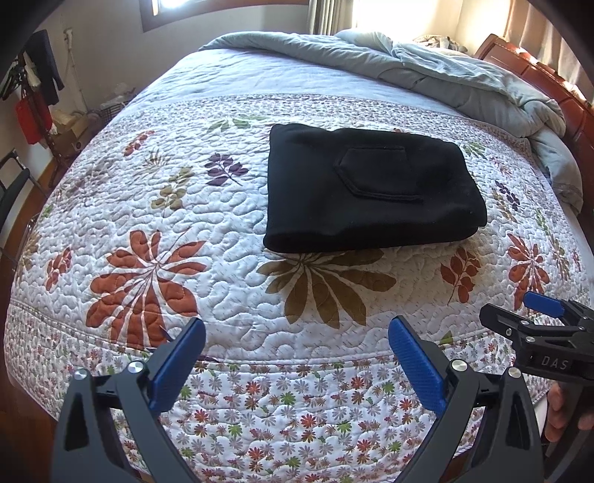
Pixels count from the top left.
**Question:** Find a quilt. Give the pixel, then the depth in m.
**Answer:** 208,208, 0.272 m

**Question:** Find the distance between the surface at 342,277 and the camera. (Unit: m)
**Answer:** approximately 0.238 m

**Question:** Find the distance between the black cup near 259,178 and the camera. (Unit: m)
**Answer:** not in frame

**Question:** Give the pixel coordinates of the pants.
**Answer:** 371,193

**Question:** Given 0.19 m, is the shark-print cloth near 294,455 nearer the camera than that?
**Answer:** shark-print cloth not visible

